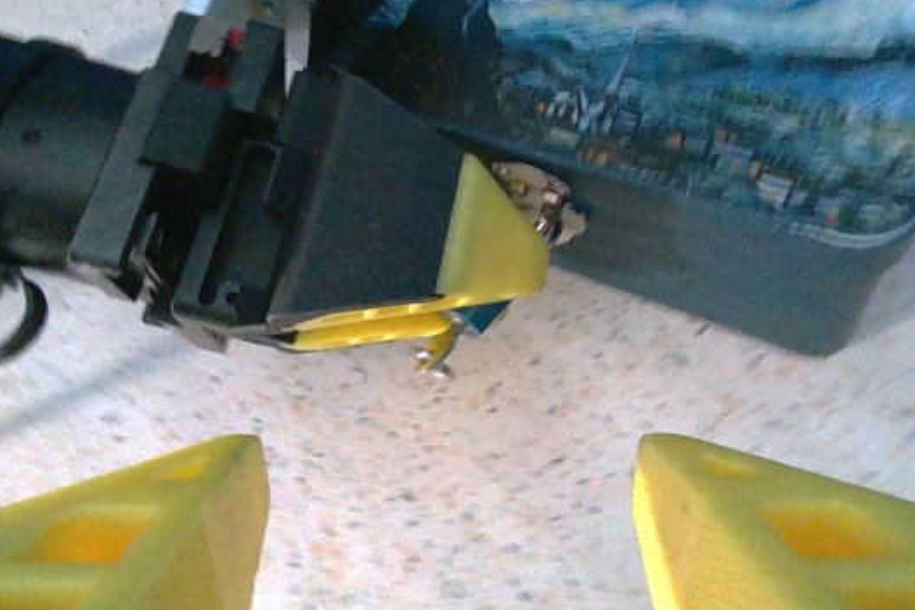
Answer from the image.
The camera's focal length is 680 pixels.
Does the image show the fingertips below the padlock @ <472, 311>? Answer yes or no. Yes.
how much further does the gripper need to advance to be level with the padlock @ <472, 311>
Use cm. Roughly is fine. 8 cm.
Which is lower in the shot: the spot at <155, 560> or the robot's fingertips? The spot at <155, 560>.
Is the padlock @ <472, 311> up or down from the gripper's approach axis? Down.
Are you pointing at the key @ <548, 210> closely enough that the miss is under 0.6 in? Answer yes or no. No.
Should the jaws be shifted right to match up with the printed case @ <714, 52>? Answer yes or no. Yes.
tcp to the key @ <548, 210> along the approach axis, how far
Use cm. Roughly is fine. 10 cm.
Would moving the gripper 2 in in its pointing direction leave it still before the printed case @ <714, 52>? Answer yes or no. Yes.
